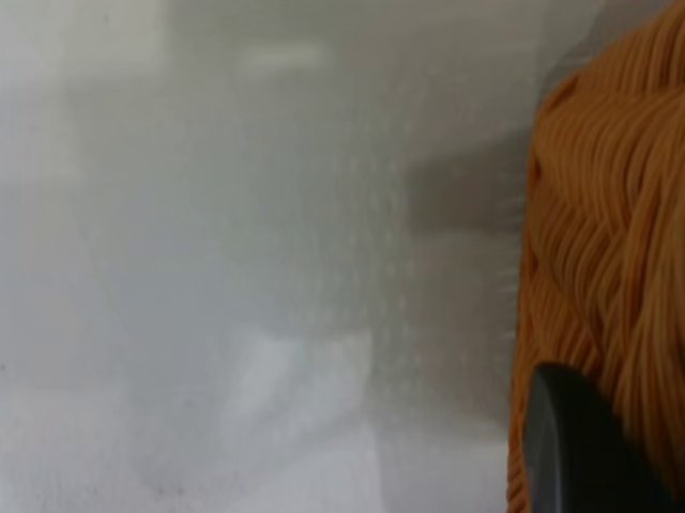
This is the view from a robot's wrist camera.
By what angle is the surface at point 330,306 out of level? 0°.
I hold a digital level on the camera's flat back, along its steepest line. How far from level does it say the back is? 25°.
